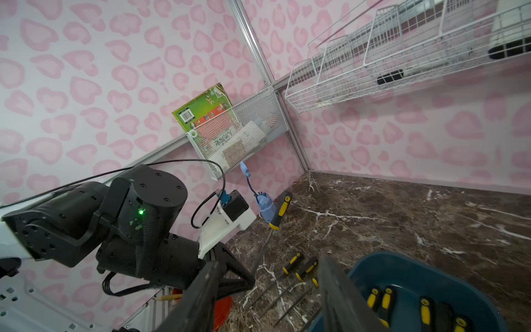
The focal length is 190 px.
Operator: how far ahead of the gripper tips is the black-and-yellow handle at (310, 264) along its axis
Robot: Roughly 23.0cm ahead of the tips.
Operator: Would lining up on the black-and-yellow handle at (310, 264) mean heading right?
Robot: Yes.
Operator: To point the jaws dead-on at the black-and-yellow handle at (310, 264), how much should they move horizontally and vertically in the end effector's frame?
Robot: It's 10.3cm right and 29.5cm down.
